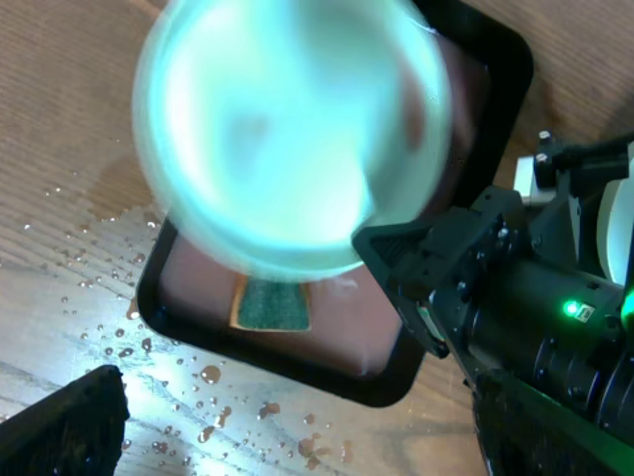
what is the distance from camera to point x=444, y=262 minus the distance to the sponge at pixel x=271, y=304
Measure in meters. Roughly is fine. -0.11 meters.
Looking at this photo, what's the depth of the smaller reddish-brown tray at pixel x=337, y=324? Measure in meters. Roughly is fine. 0.31 meters.
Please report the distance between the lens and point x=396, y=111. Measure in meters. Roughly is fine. 0.29 meters.
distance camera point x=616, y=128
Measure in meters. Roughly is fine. 0.36 meters.
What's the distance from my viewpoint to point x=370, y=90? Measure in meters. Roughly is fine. 0.29 meters.
